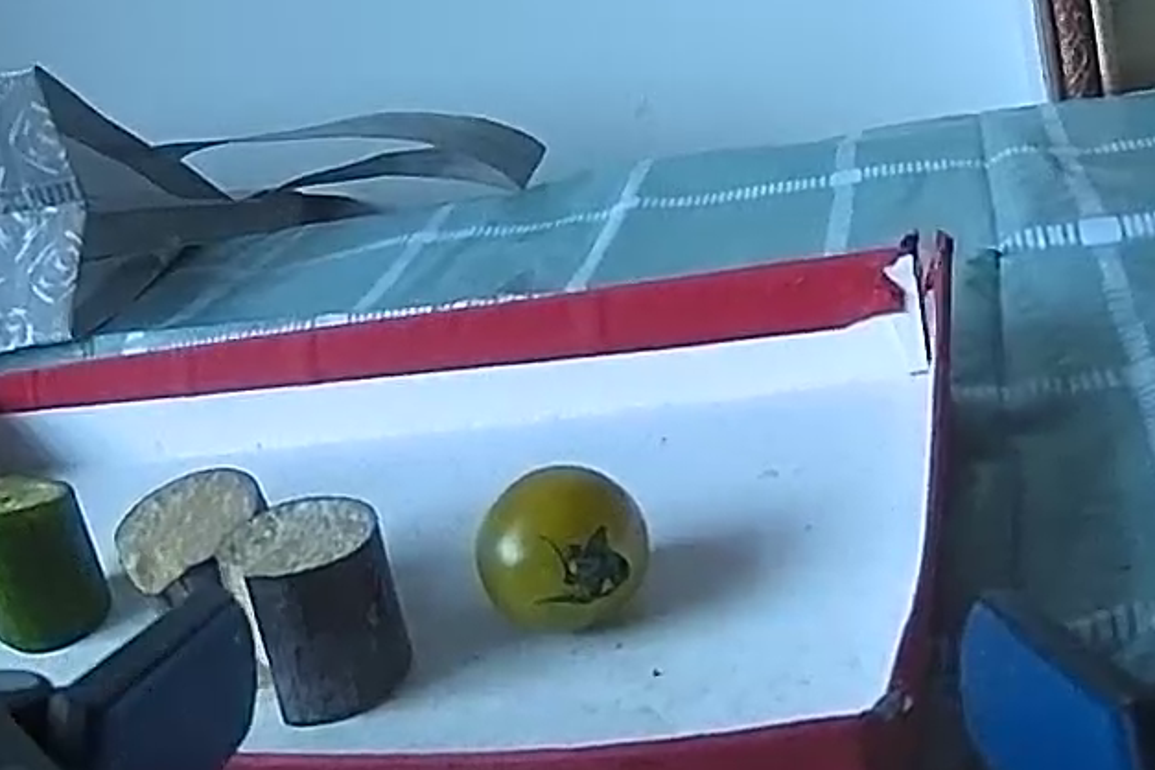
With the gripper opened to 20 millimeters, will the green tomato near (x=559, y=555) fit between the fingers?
no

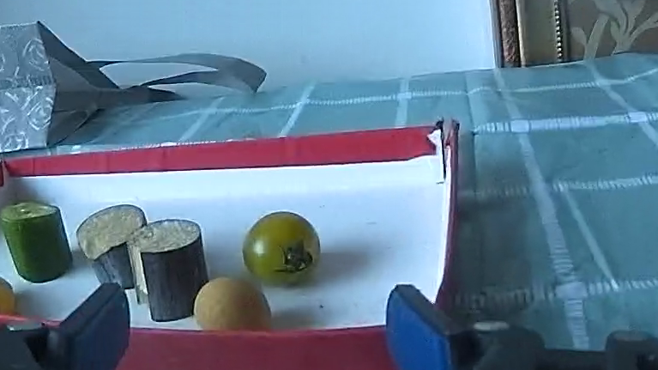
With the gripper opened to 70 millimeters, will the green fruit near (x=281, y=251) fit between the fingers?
yes

